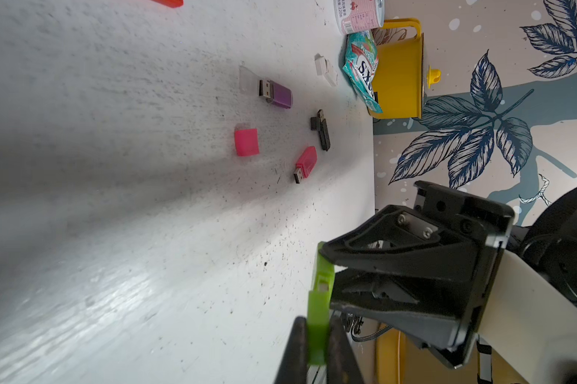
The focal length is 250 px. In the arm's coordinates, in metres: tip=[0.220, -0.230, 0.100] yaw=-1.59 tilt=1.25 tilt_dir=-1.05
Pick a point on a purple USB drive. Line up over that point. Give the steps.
Purple USB drive: pixel (276, 93)
Spot straight below the gripper: (156, 294)
Offset right in the image ≈ 0.097 m
Offset up in the image ≈ 0.131 m
Image right, in the arm's axes = (cos(yaw), sin(yaw)) = (cos(-1.59), sin(-1.59)) = (-0.019, -1.000)
Image up, in the arm's axes = (-sin(yaw), cos(yaw)) = (1.000, -0.019)
Move = offset right × image right + offset up × image up = 0.097 × (-0.019, -1.000) + 0.131 × (1.000, -0.019) = (0.129, -0.099) m
Goal = tip + move = (0.220, -0.230) + (0.129, -0.099) = (0.349, -0.329) m
Distance to move = √(0.129² + (-0.099)²) = 0.163 m
Lined up to begin with (within 0.02 m)? 0.163 ≥ 0.02, so no
